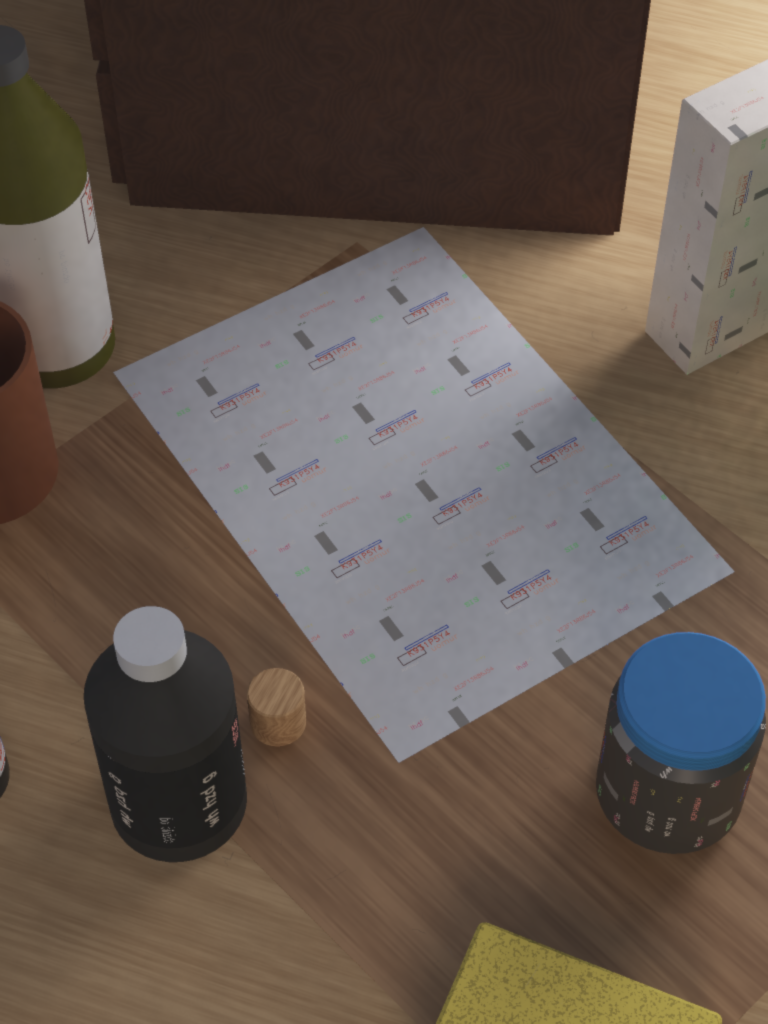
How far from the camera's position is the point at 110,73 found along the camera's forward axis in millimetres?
1126

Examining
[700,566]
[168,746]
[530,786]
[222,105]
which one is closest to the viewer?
[168,746]

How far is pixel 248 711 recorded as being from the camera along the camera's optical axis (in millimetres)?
987

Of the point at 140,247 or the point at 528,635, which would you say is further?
the point at 140,247

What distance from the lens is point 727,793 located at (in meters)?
0.896

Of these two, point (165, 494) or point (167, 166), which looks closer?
point (165, 494)

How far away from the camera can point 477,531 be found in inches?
41.41

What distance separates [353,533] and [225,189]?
0.252 meters

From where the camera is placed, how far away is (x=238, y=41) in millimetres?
1084

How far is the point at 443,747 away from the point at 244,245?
1.175 ft

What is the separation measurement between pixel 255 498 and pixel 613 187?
0.284 metres

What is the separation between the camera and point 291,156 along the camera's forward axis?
45.30 inches

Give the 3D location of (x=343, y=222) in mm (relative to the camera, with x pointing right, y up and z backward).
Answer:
(-24, 174, -1187)

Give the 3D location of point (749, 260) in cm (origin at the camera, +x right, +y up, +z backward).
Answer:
(19.7, 13.5, -106.4)

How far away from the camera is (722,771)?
87.9 centimetres

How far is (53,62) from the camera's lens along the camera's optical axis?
1271 millimetres

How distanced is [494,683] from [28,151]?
13.90 inches
